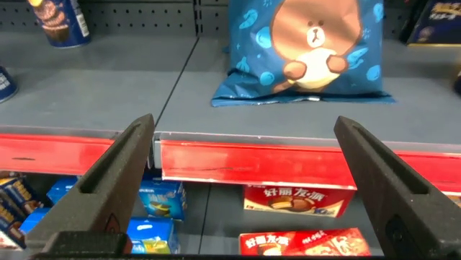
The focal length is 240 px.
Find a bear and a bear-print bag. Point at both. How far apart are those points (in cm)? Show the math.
Bear: at (315, 25), depth ≈ 23.0 cm
Bear-print bag: at (305, 42), depth ≈ 23.8 cm
Difference across the image ≈ 1.6 cm
Depth difference = 23.8 - 23.0 = 0.8 cm
Straight-line distance = sqrt(difference across the image^2 + depth difference^2) = sqrt(1.6^2 + 0.8^2) = 1.8 cm
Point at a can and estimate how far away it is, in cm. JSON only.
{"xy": [61, 22], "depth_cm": 37.5}
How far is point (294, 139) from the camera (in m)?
0.227
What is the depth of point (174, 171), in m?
0.238
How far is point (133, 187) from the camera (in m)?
0.095
